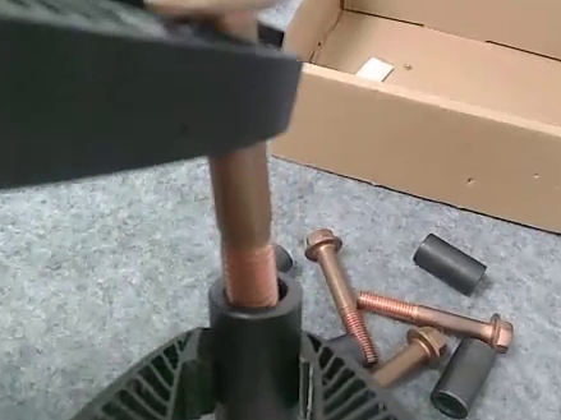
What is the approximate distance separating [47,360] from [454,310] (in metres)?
0.198

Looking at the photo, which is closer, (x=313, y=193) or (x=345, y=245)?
(x=345, y=245)

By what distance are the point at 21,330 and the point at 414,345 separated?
183 millimetres

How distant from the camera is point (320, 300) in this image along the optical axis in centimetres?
29.1

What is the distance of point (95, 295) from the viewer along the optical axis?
28.2cm

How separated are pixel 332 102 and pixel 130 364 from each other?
164mm

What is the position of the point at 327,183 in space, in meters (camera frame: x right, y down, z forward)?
(0.028, -0.016, 0.345)

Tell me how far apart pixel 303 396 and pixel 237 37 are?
74mm

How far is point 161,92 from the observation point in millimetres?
65

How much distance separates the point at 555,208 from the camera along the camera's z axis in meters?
0.314

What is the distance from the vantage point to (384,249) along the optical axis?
31.6cm

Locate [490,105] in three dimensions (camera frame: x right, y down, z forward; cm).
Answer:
(14.4, -7.2, 40.1)

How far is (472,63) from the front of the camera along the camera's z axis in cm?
43.2

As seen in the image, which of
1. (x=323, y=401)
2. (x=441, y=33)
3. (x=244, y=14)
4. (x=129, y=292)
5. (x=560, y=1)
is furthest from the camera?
(x=441, y=33)

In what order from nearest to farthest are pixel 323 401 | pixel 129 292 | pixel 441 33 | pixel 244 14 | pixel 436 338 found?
1. pixel 244 14
2. pixel 323 401
3. pixel 436 338
4. pixel 129 292
5. pixel 441 33

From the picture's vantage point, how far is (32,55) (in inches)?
2.12

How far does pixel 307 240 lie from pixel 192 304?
6.9 centimetres

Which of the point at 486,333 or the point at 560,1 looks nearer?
the point at 486,333

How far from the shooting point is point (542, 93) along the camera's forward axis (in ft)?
1.363

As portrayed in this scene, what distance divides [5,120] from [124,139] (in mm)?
12

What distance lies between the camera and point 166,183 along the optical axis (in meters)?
0.335

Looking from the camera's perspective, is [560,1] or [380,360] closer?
[380,360]

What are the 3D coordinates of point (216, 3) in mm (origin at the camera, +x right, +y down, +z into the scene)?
(-8, -27, 78)
